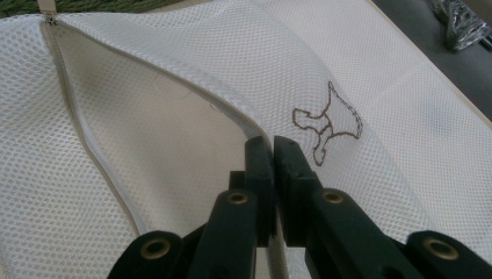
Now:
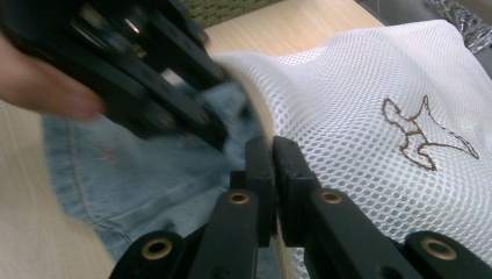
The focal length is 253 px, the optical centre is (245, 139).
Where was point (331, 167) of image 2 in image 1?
hidden
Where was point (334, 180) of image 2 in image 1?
hidden
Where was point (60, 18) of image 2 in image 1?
out of view
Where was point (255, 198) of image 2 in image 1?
on the gripper
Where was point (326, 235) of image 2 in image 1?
on the gripper
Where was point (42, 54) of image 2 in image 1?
out of view
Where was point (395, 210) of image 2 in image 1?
hidden
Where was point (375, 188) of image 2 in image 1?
hidden
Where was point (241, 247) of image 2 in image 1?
on the gripper
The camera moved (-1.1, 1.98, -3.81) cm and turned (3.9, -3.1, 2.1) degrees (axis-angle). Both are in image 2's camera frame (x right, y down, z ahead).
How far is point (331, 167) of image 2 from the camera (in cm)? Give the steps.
Match in image 1: hidden, so can't triangulate
Depth ≈ 13.3 cm
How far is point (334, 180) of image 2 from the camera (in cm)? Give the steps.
Match in image 1: hidden, so can't triangulate
Depth ≈ 13.0 cm
